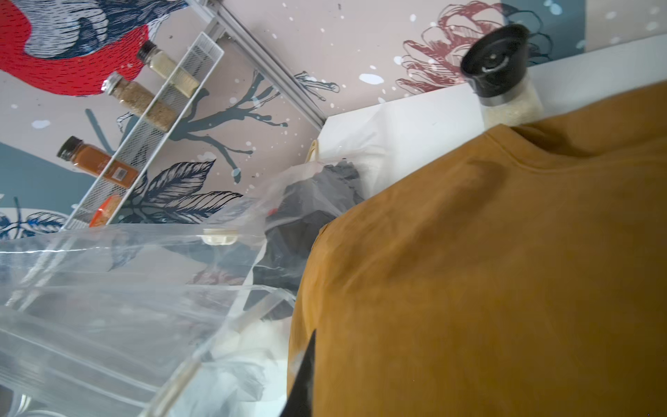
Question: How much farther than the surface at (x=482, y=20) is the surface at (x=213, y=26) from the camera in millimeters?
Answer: 209 millimetres.

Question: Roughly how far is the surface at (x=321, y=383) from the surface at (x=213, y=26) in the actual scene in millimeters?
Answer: 754 millimetres.

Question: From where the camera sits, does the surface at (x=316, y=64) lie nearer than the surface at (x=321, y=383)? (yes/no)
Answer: No.

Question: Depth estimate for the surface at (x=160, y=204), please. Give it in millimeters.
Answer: 588 millimetres.

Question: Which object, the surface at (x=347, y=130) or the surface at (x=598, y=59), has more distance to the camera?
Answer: The surface at (x=347, y=130).

